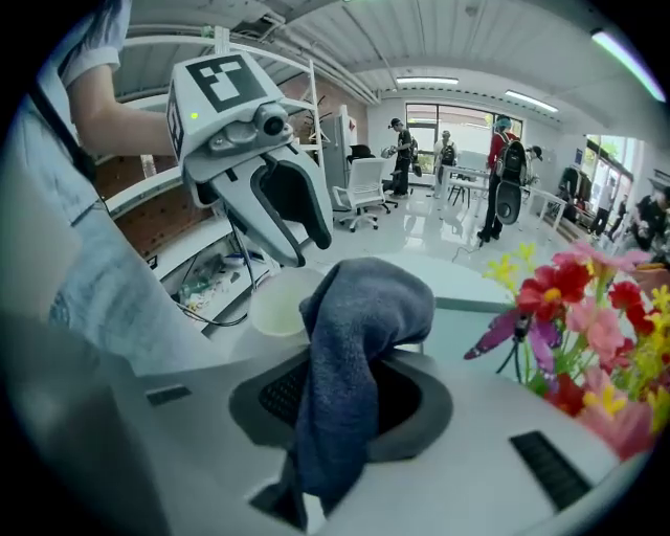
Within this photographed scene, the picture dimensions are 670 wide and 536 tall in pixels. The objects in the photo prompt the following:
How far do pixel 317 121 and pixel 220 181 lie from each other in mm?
1782

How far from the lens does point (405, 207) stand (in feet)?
8.04

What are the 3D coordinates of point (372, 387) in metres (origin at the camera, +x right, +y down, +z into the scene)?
(0.016, 0.060, 0.066)

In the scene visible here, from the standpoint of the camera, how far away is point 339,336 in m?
0.07

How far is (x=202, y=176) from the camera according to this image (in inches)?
3.32

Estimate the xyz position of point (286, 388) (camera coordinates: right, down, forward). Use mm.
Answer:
(-26, 60, 64)

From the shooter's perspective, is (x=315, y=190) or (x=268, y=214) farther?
(x=315, y=190)

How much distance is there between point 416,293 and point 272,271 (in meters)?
1.28

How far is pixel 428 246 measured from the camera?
5.068 ft

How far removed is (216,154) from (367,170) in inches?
66.60

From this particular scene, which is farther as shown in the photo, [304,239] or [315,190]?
[304,239]

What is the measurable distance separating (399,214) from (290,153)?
243.2cm

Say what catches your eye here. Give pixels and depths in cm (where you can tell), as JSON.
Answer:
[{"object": "cloth", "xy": [352, 347], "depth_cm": 7.1}, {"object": "mug", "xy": [280, 305]}]

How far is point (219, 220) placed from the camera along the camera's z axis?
1056mm

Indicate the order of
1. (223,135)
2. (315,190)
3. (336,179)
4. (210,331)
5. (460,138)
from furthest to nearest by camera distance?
(460,138) → (336,179) → (210,331) → (315,190) → (223,135)

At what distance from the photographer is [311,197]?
14.5cm

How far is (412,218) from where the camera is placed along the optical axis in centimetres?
211.7

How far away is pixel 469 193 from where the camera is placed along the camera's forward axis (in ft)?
7.38
